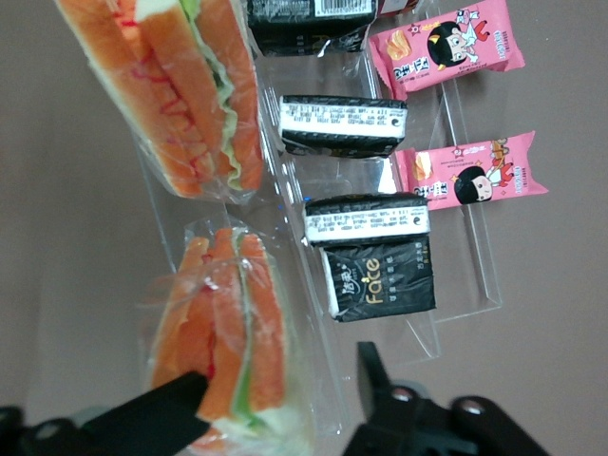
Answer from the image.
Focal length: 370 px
Distance, the sandwich seen at x=228, y=324 to the spot at x=304, y=19 in centimetres? Digits only.
17.0
Estimate depth: the spot at x=353, y=170. Report lengths in centimetres. Digits only.
34.7
Can you tell how far the sandwich seen at x=228, y=324 is from the camera in centimetres? Digits only.
13.9
Need the farther of the spot at x=347, y=372 and the spot at x=343, y=48 from the camera.
spot at x=347, y=372
Between the spot at x=355, y=196 and the spot at x=29, y=412, what's closest to the camera?
spot at x=355, y=196
